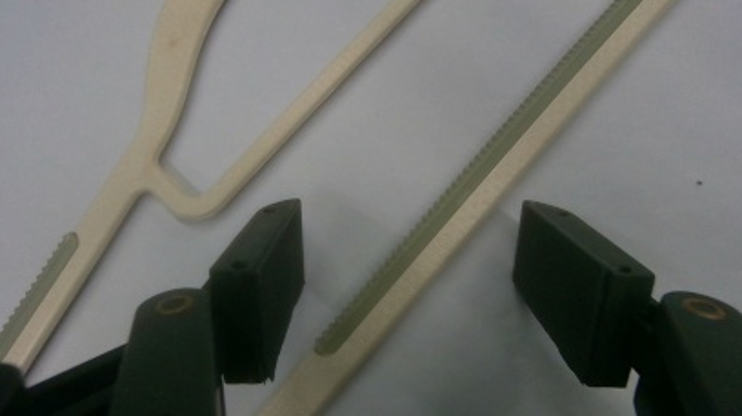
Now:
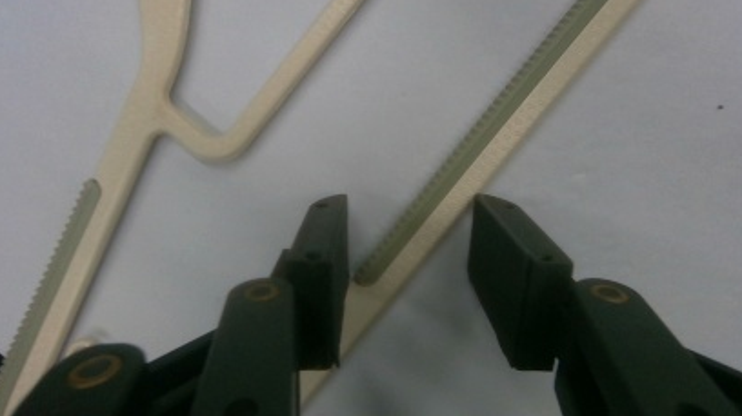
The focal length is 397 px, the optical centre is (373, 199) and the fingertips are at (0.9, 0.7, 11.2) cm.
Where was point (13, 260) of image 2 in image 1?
out of view
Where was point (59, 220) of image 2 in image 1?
[33, 271]
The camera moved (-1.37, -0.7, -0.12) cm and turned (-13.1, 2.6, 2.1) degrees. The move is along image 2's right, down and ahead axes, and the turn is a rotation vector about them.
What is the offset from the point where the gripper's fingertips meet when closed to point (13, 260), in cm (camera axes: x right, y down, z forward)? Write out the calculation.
Same point in image 1: out of view, so can't triangulate
Depth by eye: about 11.8 cm
Right of the camera = (x - centre x) * depth / focal length = (13 - 373) * 11.8 / 397 = -10.7 cm
Down from the camera = (y - centre y) * depth / focal length = (260 - 199) * 11.8 / 397 = 1.8 cm
From the fingertips = (right, down, depth) - fingertips = (-10.7, 1.8, 11.8) - (0.9, 0.7, 11.2) = (-11.6, 1.1, 0.6) cm
Between the fingers? no
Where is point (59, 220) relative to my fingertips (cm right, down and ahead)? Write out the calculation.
Same point in image 1: (33, 271)
Lens distortion: small
Without the rotation = (33, 271) rotated by (13.1, -2.6, -2.1) degrees = (9, 193)
Shift in x = 9 - 59 = -50 px
Pixels from centre = 9 - 373 = -364 px
Depth = (focal length * move right - pixels from centre * move ahead) / shift = (397 * (-1.37) - (-364) * (-0.12)) / (-50) = (-543.89 - 43.68) / (-50) = -587.57 / (-50) = 11.8 cm
Right of the camera: about -9.5 cm
Down from the camera: about 0.6 cm
From the fingertips = (right, down, depth) - fingertips = (-9.5, 0.6, 11.8) - (0.9, 0.7, 11.2) = (-10.4, -0.1, 0.6) cm
Between the fingers? no
